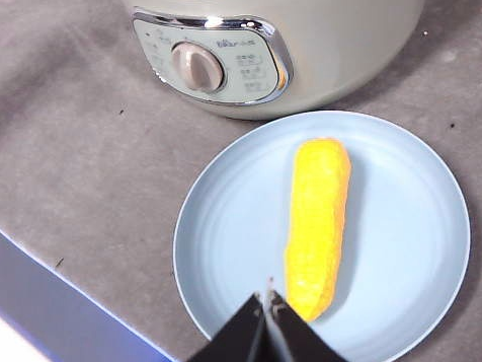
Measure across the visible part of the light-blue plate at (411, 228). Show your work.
Real size ≈ 20.0 cm
Edges: (182, 204), (467, 265)
Apparent size = √((467 − 182)² + (265 − 204)²) = 291 px
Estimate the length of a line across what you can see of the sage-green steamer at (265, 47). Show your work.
Real size ≈ 19.9 cm
Edges: (142, 47), (402, 47)
Apparent size = 402 − 142 = 260 px
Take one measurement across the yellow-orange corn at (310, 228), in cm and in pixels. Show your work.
Real size ≈ 3.8 cm
Edges: (289, 226), (344, 232)
Apparent size = √((344 − 289)² + (232 − 226)²) = 55 px
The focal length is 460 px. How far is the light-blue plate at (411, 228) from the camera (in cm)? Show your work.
Distance from the camera = focal length × real size ÷ apparent size = 460 × 20.0 ÷ 291 = 31.6 cm
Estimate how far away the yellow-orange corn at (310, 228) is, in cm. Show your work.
Distance from the camera = focal length × real size ÷ apparent size = 460 × 3.8 ÷ 55 = 31.8 cm
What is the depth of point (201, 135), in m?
0.407
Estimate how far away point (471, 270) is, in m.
0.296
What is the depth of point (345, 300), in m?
0.302
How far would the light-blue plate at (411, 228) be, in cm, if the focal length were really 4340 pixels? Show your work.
Distance from the camera = focal length × real size ÷ apparent size = 4340 × 20.0 ÷ 291 = 298.3 cm
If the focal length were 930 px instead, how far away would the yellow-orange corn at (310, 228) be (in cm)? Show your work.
Distance from the camera = focal length × real size ÷ apparent size = 930 × 3.8 ÷ 55 = 64.3 cm
